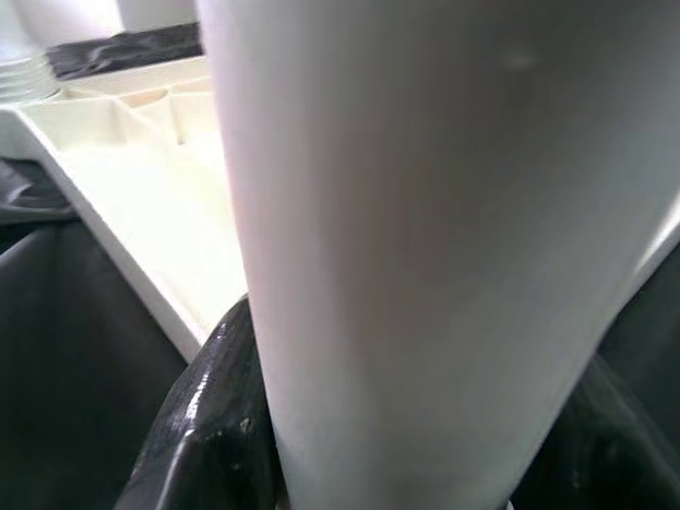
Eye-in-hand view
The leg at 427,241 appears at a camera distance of 4.8 centimetres.
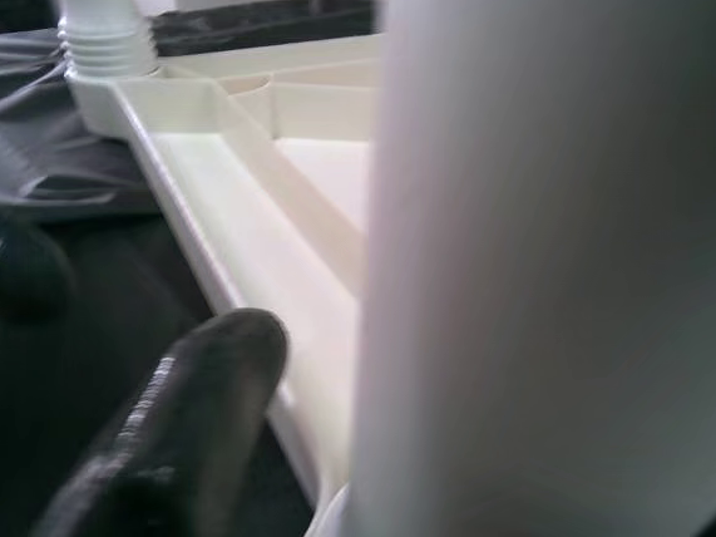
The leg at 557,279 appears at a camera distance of 6.0 centimetres.
